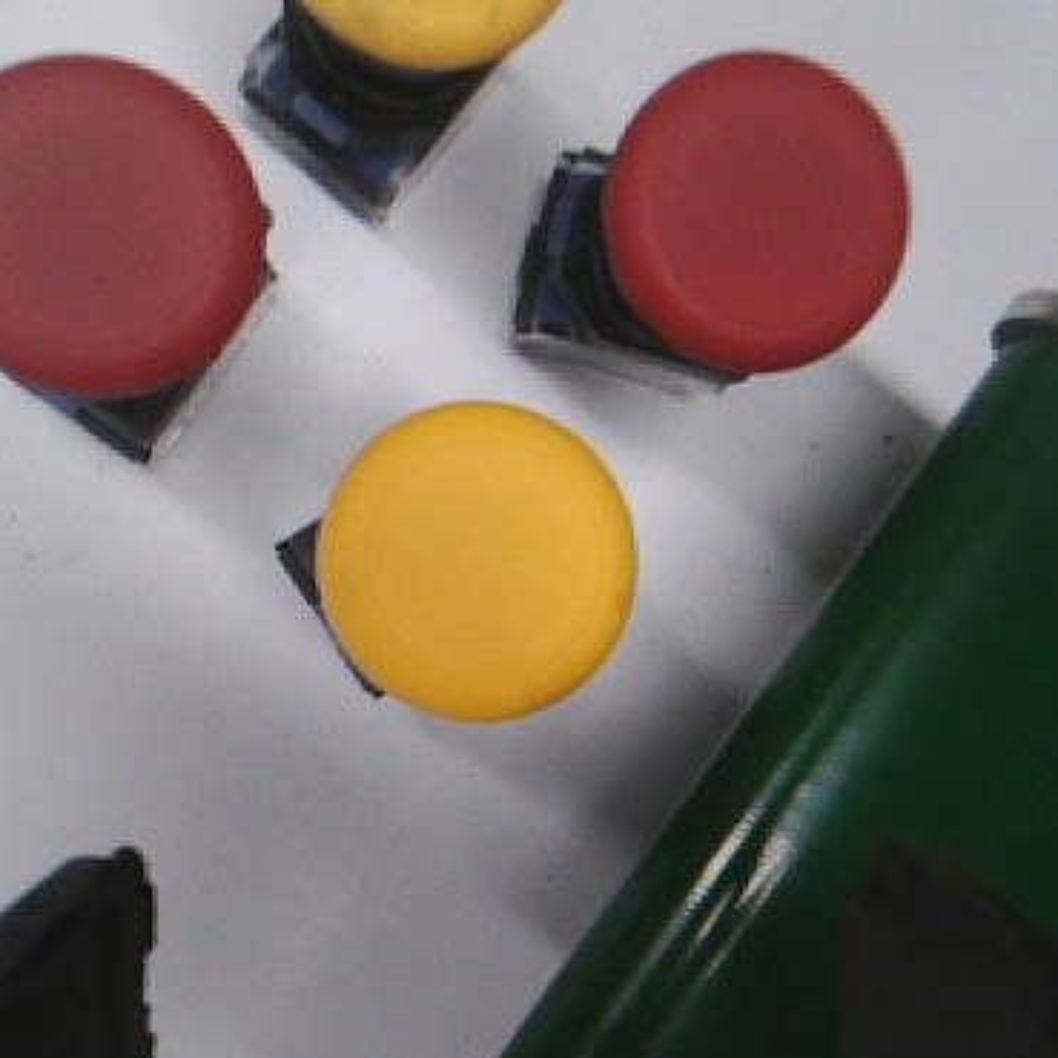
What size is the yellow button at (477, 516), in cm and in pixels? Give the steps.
Physical span ≈ 3.7 cm
Opposite edges: (477, 402), (477, 718)
Span in the image = 718 - 402 = 316 px
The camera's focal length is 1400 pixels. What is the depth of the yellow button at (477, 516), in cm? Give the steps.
Distance from the camera = focal length · physical span / span in the image = 1400 · 3.7 / 316 = 16.4 cm
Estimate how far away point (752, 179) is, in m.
0.170
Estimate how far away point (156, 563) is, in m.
0.233
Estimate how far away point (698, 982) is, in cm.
17.7
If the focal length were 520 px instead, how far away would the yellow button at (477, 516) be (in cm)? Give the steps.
Distance from the camera = focal length · physical span / span in the image = 520 · 3.7 / 316 = 6.1 cm
